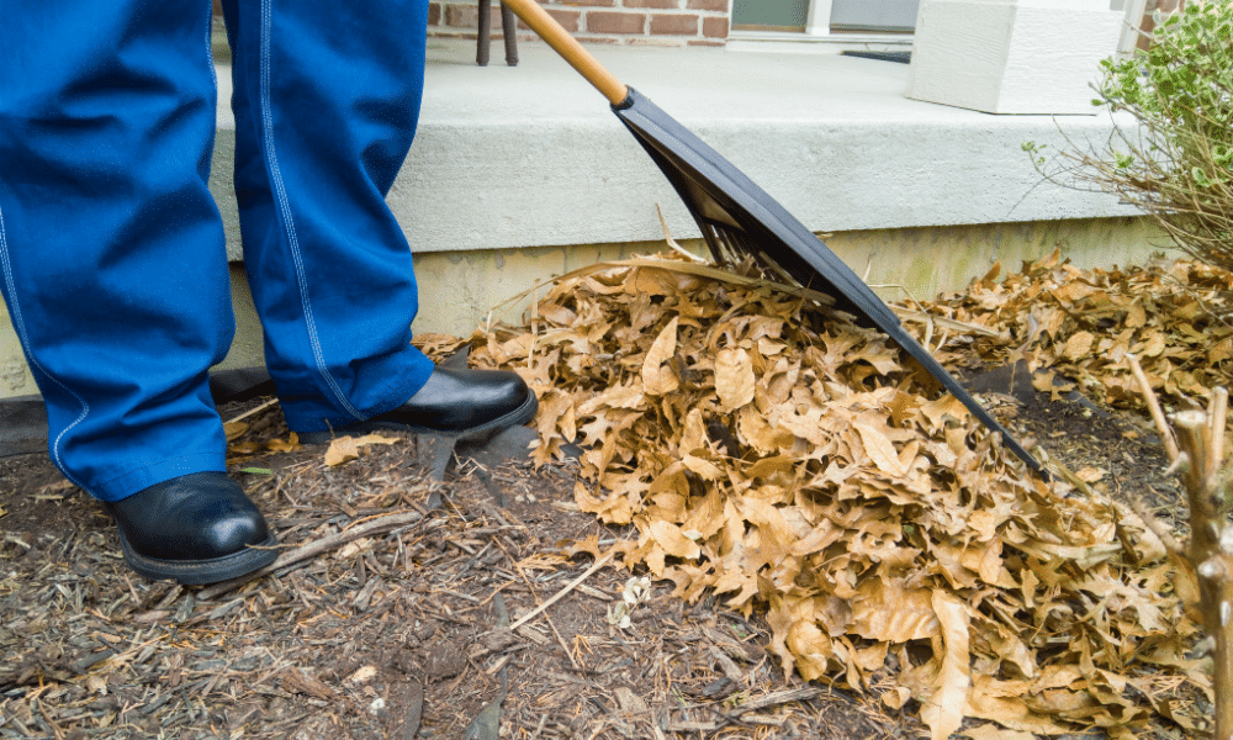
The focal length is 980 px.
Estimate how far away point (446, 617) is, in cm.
87.0
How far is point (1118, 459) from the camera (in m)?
1.17
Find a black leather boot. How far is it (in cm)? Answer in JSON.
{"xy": [453, 407], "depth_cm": 106.7}
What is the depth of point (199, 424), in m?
0.93
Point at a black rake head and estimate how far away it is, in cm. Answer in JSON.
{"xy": [772, 236], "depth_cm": 108.0}
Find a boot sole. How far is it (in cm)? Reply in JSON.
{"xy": [456, 435], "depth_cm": 107.5}
